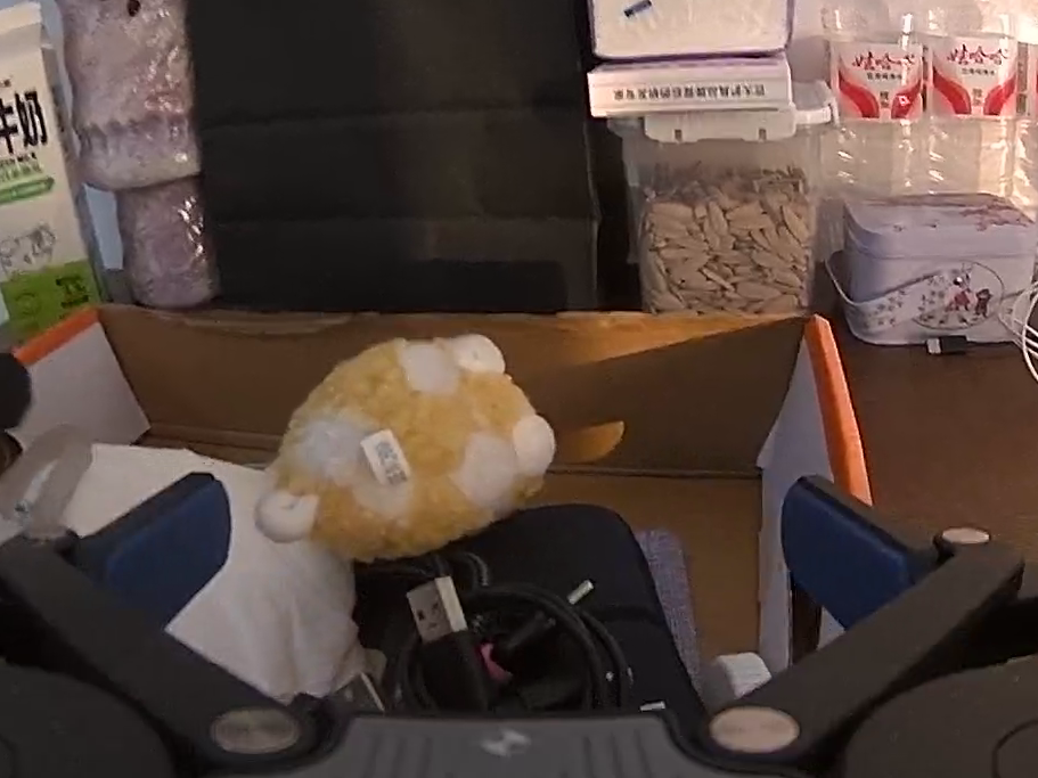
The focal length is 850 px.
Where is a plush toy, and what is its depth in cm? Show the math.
Location: (414, 444)
Edges: (344, 361), (441, 546)
Apparent size = √((441 − 344)² + (546 − 361)²) = 209 px
Actual size ≈ 5.2 cm
Depth = focal length × actual size / apparent size = 850 × 5.2 / 209 = 21.1 cm
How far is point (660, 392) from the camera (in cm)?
32.0
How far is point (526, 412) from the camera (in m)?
0.231
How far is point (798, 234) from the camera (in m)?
0.433
